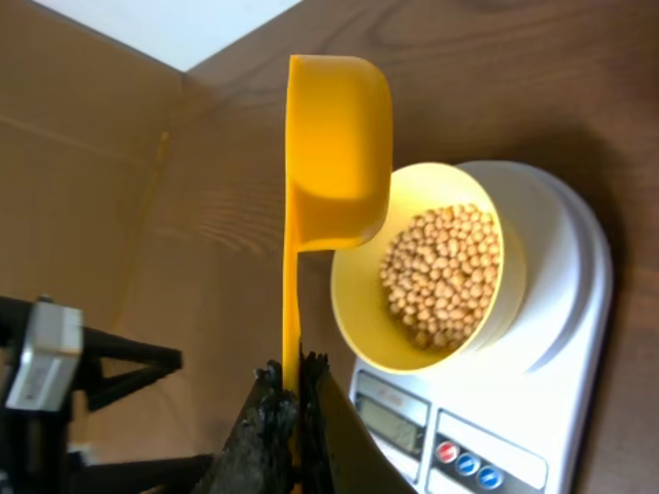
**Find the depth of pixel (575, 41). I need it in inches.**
11.9 inches

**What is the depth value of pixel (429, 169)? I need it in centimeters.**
25.7 centimeters

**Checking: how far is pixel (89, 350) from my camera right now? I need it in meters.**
0.288 meters

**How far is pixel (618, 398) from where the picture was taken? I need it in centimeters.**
24.2 centimeters

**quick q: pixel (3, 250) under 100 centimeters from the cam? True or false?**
true

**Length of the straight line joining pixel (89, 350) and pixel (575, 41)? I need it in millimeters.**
381 millimeters

